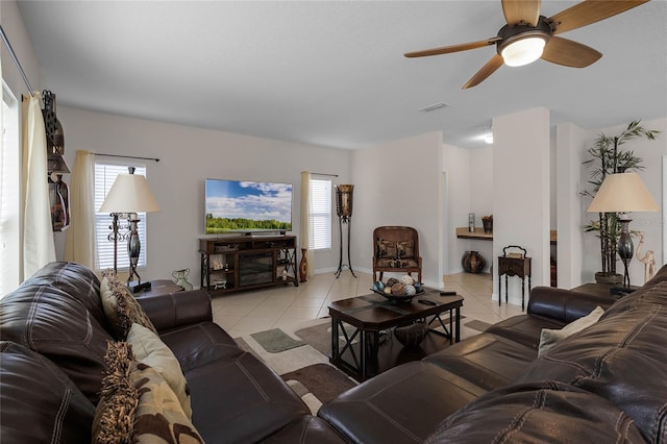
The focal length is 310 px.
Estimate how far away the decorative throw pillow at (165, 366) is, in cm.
96.3
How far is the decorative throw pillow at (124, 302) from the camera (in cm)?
140.7
